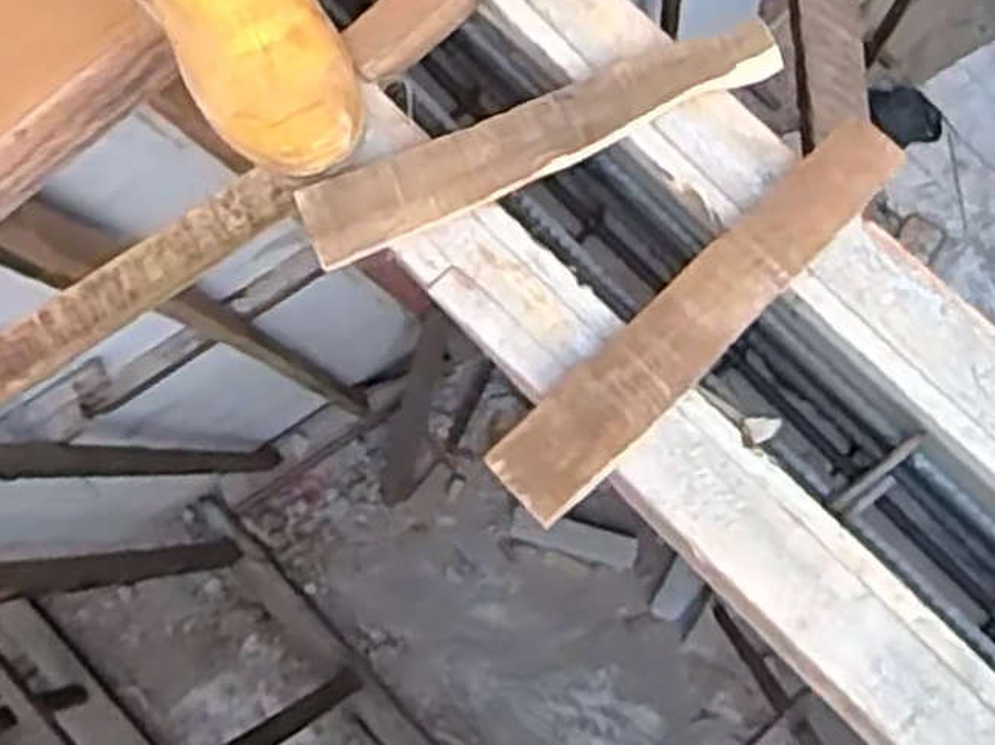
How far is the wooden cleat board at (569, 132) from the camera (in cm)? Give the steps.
Edges: (308, 232), (777, 46)
True span ≈ 34.2 cm
Span in the image = √((777 − 308)² + (232 − 46)²) = 505 px
Focal length ≈ 1170 px
Depth = focal length × true span ÷ span in the image = 1170 × 34.2 ÷ 505 = 79.2 cm
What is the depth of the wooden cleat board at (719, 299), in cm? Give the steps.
Edges: (516, 499), (883, 133)
True span ≈ 33.8 cm
Span in the image = √((883 − 516)² + (499 − 133)²) = 518 px
Depth = focal length × true span ÷ span in the image = 1170 × 33.8 ÷ 518 = 76.3 cm
